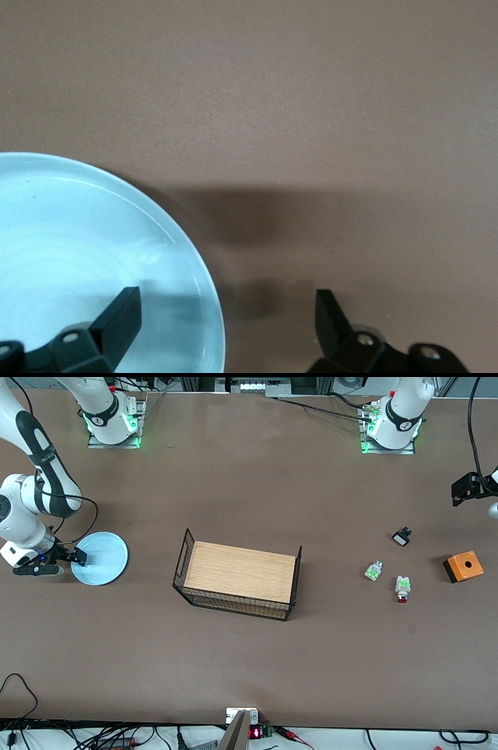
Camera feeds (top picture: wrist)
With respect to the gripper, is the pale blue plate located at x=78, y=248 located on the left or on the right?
Left.
